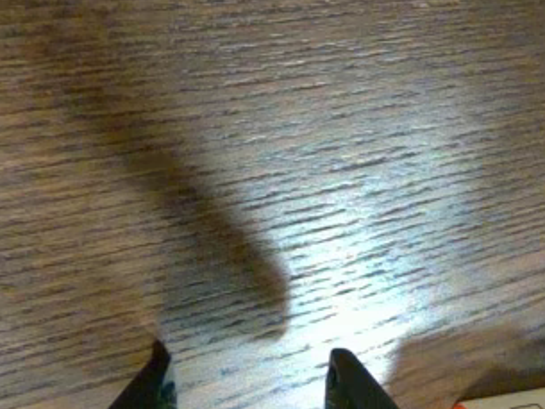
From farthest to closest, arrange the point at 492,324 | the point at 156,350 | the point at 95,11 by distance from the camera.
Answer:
1. the point at 492,324
2. the point at 156,350
3. the point at 95,11

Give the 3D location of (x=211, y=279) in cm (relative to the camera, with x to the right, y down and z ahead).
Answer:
(-1.0, 1.2, 9.2)

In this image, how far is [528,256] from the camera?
118 millimetres

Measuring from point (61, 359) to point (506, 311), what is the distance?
8.9 cm

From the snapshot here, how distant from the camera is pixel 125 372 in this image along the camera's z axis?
0.309 ft

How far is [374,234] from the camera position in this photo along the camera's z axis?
0.329 ft

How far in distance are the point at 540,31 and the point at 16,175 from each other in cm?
8.2

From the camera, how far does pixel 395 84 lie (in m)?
0.087

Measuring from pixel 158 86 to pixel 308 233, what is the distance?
35 mm

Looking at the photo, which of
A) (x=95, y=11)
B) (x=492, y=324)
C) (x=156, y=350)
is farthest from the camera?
(x=492, y=324)

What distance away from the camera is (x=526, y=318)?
128 mm

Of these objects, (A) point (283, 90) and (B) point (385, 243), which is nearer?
(A) point (283, 90)

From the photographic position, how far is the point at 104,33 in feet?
0.224

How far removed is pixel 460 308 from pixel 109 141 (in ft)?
0.256

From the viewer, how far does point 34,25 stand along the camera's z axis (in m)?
0.065

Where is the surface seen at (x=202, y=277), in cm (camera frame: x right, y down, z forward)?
(-1.1, 1.1, 9.1)

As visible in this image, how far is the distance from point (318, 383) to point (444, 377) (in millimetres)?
32

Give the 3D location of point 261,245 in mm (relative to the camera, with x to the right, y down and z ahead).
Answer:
(-2, 6, 92)

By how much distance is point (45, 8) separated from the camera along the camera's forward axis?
0.213 ft

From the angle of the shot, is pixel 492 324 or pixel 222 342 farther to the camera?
pixel 492 324

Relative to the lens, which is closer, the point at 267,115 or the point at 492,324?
the point at 267,115

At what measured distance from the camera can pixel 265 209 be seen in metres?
0.089

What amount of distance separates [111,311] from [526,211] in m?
0.078
